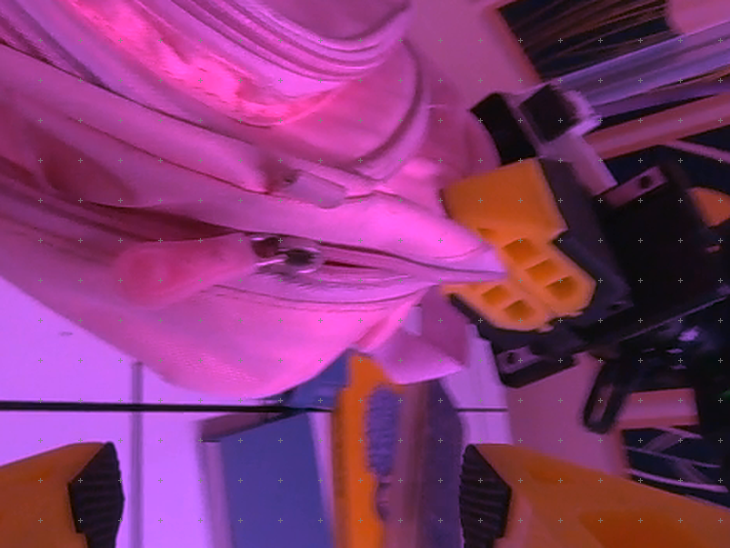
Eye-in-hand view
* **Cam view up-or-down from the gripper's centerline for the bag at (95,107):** Up.
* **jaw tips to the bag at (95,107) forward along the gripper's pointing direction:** 2.0 in.
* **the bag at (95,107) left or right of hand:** Left.
